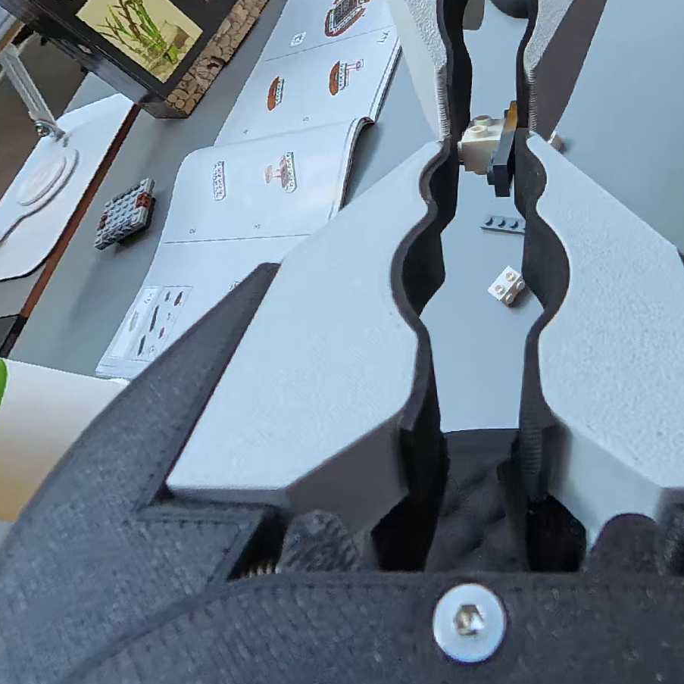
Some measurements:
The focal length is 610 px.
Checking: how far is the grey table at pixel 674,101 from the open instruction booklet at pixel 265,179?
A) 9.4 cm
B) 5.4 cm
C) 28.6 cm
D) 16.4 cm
C)
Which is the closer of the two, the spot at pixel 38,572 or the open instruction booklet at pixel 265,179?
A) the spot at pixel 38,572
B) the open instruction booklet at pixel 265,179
A)
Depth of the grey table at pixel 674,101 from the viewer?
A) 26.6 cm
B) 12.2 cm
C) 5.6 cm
A)
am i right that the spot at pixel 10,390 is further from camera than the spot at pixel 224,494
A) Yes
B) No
A)
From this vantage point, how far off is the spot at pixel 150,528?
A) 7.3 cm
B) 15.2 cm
A)
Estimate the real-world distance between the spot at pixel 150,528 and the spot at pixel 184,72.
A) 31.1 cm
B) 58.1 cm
B)
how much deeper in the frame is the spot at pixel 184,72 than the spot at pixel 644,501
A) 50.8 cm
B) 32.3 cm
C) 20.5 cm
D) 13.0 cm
A)
